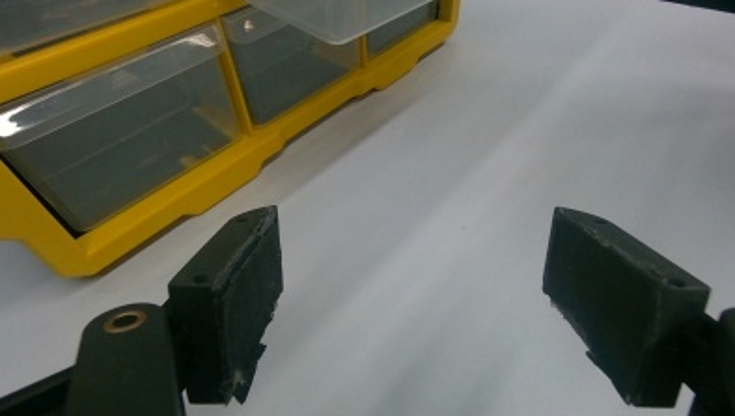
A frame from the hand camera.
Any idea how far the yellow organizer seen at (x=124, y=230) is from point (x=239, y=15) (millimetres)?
Close to 142 millimetres.

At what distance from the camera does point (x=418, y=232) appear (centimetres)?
26 centimetres from the camera.

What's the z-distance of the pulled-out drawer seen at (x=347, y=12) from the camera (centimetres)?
Maybe 17 centimetres.

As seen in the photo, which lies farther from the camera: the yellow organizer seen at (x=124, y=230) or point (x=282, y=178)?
It's point (x=282, y=178).

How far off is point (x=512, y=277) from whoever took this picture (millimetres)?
It's roughly 235 millimetres from the lens.

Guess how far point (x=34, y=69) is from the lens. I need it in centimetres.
Roughly 18 centimetres from the viewpoint.

